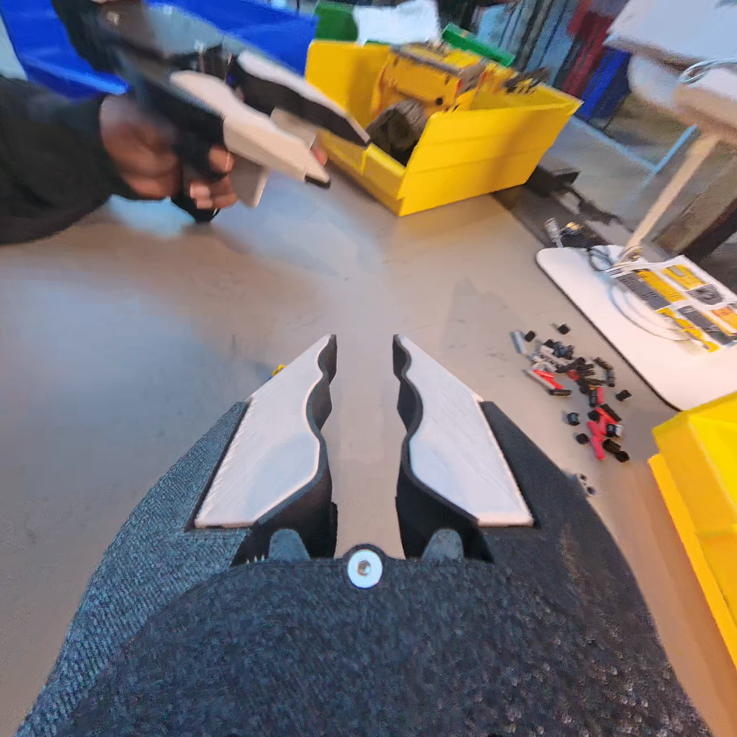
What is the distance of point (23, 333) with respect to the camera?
0.204 meters

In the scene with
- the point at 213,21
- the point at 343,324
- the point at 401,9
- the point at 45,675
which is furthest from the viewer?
the point at 401,9

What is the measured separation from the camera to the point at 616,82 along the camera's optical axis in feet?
11.105

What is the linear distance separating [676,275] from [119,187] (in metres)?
0.612

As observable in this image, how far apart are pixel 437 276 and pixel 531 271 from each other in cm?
11.8

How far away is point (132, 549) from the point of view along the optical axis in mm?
58

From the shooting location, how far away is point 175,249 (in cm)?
27.3

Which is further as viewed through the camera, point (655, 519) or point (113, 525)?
point (655, 519)

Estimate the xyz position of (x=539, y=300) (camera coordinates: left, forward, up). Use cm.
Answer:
(-17.4, 31.5, 6.9)

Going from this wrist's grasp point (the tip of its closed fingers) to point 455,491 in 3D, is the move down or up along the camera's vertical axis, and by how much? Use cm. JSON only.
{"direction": "down", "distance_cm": 4.2}

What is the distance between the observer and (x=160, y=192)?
257 millimetres

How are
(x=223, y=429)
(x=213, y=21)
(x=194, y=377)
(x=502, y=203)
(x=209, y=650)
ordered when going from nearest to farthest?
(x=209, y=650)
(x=223, y=429)
(x=194, y=377)
(x=502, y=203)
(x=213, y=21)

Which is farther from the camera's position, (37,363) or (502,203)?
(502,203)

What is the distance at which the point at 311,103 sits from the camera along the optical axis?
0.219m

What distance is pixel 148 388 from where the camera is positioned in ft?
0.642

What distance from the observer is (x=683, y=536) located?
0.615 ft

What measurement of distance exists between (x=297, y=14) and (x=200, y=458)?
2.086ft

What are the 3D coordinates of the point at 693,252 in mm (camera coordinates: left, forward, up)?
(-1610, 1534, 574)

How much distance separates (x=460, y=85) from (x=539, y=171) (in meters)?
0.205

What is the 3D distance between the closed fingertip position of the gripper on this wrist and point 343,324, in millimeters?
106

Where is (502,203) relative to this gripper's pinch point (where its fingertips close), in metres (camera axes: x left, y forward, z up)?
(-0.187, 0.280, 0.217)

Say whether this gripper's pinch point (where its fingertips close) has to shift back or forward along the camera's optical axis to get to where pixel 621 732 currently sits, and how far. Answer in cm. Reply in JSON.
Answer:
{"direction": "back", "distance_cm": 11.6}

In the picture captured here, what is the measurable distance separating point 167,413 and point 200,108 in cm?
17.6

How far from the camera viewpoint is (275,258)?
11.34 inches

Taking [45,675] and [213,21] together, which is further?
[213,21]

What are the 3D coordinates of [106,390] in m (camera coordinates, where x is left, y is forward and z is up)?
(0.162, 0.191, -0.014)

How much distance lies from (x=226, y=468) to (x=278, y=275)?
0.234 meters
